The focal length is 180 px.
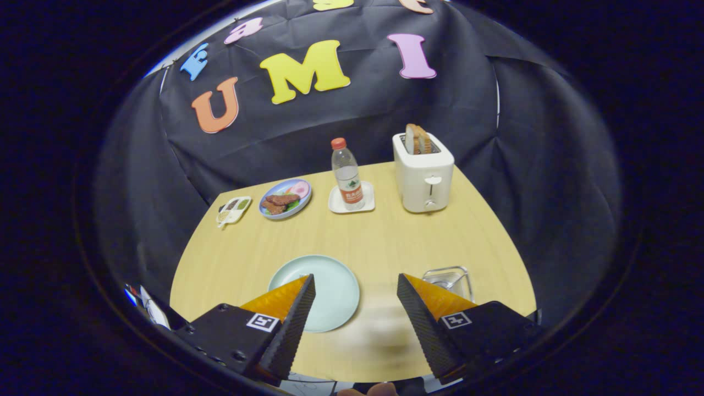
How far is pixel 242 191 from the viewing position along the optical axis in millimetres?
743

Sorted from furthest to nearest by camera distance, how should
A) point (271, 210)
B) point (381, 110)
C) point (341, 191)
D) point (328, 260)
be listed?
point (381, 110)
point (271, 210)
point (341, 191)
point (328, 260)

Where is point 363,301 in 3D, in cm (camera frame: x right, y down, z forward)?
(1.3, 22.9, 29.8)

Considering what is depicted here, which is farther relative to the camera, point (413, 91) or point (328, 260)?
point (413, 91)

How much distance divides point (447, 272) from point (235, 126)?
3.300 ft

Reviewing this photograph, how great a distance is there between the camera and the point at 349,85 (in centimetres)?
56.1

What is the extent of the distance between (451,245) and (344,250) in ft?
0.842

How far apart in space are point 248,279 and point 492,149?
47.18 inches

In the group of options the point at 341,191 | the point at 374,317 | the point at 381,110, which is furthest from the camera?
the point at 381,110

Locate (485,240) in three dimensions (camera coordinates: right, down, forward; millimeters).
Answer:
(311, 109, 337)

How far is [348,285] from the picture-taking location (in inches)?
12.65

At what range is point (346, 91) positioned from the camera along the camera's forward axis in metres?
0.577

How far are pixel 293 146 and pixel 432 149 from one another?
1.923 feet

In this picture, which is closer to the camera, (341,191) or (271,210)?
(341,191)

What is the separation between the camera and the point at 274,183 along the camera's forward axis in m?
0.723

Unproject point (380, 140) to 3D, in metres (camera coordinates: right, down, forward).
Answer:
(0.104, -0.304, 0.734)

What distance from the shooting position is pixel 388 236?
418 mm

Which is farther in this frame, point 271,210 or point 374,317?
point 271,210

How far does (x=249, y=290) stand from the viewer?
13.12 inches

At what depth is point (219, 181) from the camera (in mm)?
789

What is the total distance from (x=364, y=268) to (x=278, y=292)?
0.941ft

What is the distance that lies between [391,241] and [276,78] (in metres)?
0.828

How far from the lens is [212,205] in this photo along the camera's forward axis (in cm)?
71.0
